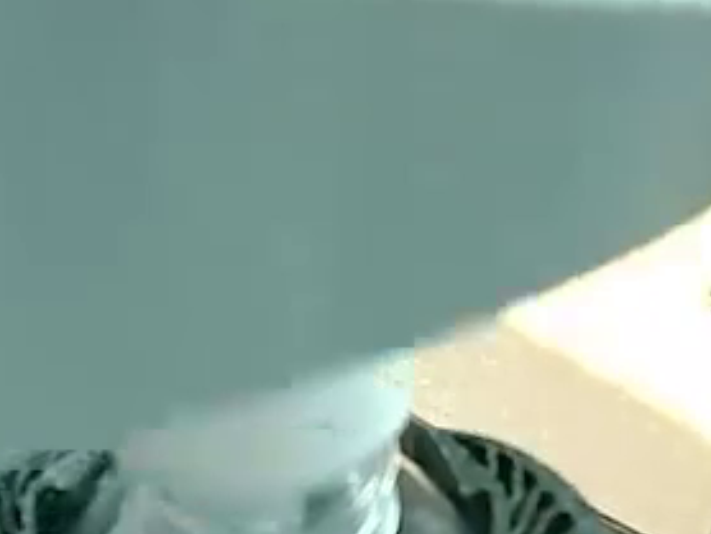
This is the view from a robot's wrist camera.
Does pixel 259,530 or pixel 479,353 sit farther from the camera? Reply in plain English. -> Pixel 479,353 is further away.
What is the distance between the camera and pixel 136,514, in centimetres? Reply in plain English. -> The depth is 10 cm.
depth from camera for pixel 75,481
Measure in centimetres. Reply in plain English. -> Approximately 11 cm.
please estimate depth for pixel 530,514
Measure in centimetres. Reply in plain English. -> It's roughly 10 cm from the lens.
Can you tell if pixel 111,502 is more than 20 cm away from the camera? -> no
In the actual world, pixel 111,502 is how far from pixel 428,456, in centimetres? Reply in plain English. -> Approximately 3 cm.
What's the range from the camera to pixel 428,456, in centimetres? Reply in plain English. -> 11 cm, roughly.
